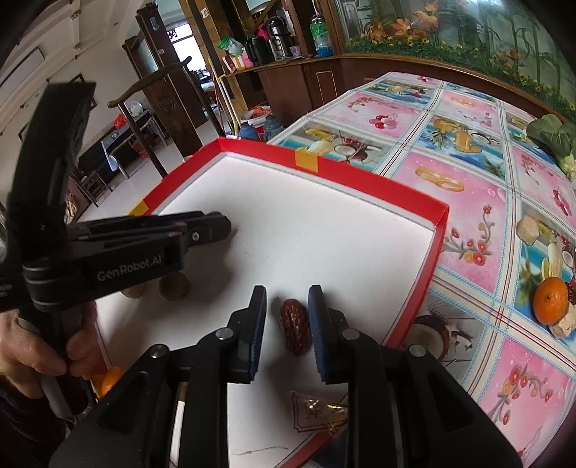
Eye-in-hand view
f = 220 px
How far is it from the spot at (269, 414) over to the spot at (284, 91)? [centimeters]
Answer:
161.2 centimeters
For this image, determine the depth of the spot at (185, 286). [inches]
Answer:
5.8 inches
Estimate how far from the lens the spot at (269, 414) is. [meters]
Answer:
0.094 meters
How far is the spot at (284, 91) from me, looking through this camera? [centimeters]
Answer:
128.0 centimeters
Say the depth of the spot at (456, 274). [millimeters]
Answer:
117 millimeters
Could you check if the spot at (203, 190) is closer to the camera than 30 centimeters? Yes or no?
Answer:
yes
